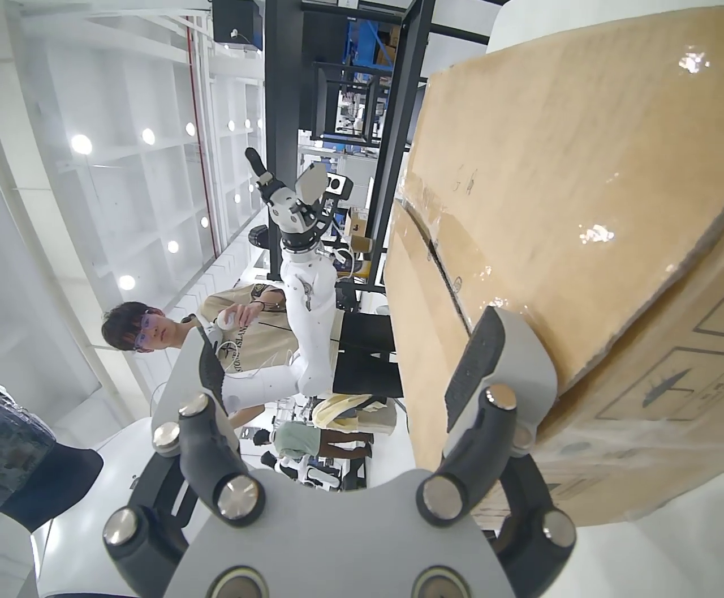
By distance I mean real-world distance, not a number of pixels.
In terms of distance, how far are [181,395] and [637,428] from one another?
15.5 centimetres

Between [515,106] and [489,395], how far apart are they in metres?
0.13

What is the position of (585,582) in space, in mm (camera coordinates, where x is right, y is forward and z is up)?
(201, 201, -239)

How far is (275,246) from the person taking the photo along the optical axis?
0.84 m

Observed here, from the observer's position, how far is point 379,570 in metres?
0.05

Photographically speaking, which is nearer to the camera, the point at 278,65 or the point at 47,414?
the point at 278,65

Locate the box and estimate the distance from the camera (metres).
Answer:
(565, 199), 0.087 metres

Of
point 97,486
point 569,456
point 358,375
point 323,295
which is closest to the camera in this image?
point 569,456

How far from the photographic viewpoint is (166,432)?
0.245 feet

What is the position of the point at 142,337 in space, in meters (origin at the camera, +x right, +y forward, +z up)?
(-0.722, 0.948, -0.136)

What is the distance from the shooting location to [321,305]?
0.58 m

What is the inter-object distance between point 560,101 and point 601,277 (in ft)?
0.23

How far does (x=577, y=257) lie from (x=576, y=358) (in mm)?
30

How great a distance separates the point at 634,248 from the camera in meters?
0.06

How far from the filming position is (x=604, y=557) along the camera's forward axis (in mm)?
193

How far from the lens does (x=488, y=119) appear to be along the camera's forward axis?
14.3 centimetres

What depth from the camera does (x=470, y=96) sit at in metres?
0.17

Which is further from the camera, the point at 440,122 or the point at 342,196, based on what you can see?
the point at 342,196
